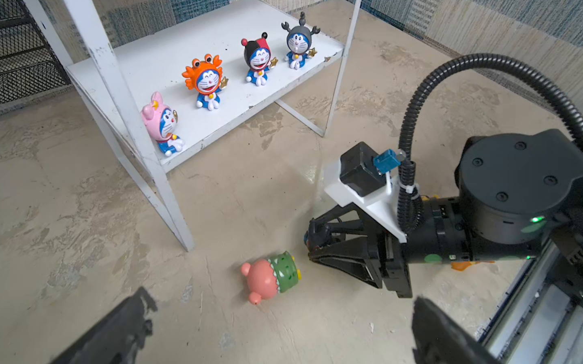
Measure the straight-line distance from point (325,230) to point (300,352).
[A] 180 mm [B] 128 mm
B
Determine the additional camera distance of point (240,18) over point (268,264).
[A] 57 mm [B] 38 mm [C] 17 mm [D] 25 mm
A
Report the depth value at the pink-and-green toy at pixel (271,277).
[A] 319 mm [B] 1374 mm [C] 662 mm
A
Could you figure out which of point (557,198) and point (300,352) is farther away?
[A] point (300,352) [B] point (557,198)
A
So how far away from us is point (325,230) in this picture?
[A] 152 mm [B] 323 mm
B
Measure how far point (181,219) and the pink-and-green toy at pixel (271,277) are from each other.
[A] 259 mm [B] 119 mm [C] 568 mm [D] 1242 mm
B
